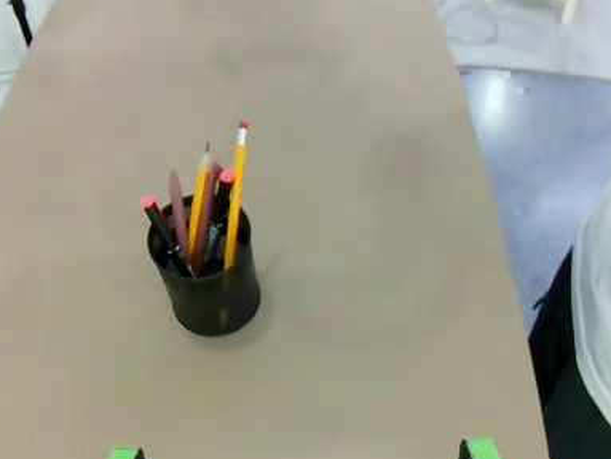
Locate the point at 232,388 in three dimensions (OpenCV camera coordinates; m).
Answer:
(-0.062, 0.133, 0.472)

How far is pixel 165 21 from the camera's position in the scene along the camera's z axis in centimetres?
79.4

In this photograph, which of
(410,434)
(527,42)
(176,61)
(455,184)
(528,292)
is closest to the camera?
(410,434)

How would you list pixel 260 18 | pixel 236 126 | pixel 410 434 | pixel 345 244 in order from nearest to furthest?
1. pixel 410 434
2. pixel 345 244
3. pixel 236 126
4. pixel 260 18

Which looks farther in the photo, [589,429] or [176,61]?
[176,61]

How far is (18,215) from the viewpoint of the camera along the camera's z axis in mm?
586

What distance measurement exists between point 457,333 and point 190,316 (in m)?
0.235

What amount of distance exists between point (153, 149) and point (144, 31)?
25.0 centimetres

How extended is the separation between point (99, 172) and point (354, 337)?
1.107 feet

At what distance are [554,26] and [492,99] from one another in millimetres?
728

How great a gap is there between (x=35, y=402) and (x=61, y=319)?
0.279 ft

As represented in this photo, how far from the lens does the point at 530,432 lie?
0.444m

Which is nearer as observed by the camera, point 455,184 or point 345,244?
point 345,244

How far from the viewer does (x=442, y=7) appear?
8.158 feet

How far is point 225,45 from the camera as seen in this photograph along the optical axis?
0.755m

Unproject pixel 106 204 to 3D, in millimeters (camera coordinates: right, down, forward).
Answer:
(-211, -29, 591)

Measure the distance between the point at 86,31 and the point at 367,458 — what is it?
708mm

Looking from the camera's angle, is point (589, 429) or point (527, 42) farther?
point (527, 42)

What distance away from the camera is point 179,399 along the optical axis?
18.33 inches

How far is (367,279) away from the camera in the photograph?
1.754 ft

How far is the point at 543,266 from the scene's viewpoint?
1.661 meters

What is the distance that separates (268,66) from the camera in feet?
2.377

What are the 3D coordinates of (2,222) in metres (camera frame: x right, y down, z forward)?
(-0.334, -0.015, 0.582)
